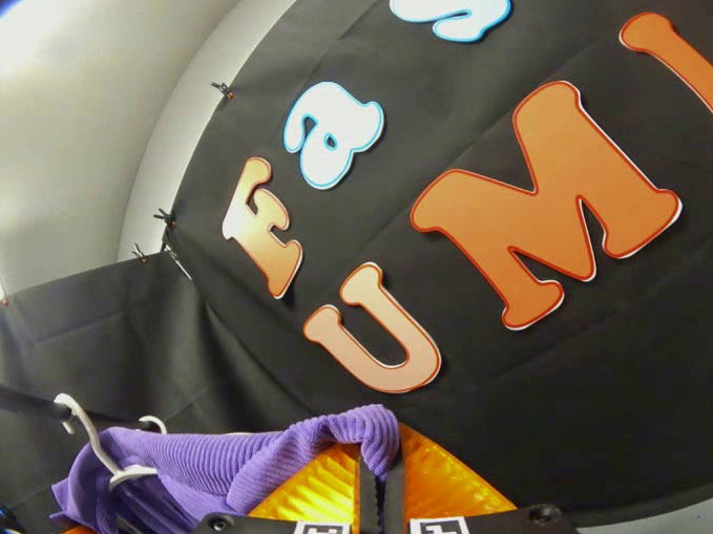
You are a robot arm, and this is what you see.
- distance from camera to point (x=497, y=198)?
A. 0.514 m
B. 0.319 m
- A
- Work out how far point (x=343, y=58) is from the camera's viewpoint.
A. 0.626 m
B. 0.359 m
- A
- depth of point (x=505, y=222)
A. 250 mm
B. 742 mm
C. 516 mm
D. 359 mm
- C
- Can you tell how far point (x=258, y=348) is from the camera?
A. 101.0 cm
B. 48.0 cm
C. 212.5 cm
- A
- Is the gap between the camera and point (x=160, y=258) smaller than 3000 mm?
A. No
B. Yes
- B
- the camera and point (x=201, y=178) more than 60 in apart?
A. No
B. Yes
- A
